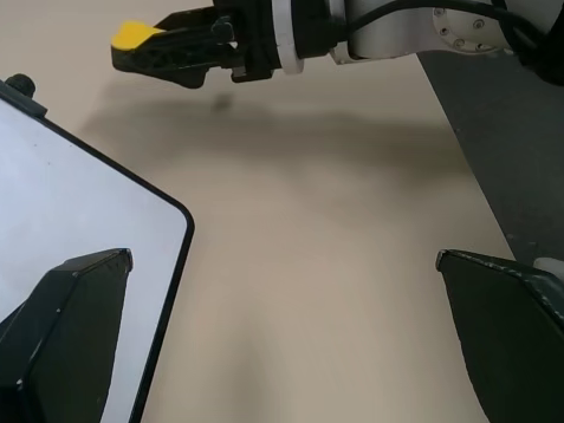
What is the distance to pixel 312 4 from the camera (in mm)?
264

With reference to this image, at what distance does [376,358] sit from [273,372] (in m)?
0.05

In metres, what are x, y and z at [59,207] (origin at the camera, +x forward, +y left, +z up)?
(0.188, 0.093, 0.002)

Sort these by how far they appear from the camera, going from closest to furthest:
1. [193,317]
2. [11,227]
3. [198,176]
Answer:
[11,227], [193,317], [198,176]

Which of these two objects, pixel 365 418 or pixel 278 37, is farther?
pixel 278 37

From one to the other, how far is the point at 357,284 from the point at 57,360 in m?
0.19

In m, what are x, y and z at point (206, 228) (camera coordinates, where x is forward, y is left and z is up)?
(0.264, 0.043, -0.010)

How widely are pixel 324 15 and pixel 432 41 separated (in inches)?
2.50

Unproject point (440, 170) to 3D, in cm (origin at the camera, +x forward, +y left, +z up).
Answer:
(30.4, -10.0, 2.6)

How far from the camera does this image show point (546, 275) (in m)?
0.08

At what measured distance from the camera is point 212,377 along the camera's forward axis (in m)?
0.20

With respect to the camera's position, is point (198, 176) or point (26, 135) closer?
point (26, 135)

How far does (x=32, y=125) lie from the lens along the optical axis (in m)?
0.20

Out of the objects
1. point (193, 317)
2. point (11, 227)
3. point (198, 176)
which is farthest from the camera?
point (198, 176)

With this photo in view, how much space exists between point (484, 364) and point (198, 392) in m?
0.14

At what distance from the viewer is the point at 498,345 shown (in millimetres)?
82

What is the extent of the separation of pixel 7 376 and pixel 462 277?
3.24 inches

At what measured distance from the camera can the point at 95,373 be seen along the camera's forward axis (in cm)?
7.6

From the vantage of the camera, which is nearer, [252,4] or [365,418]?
[365,418]

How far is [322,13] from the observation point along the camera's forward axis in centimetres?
26.6

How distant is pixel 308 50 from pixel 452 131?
12.3cm

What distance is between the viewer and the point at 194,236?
25.9cm

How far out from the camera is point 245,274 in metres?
0.24
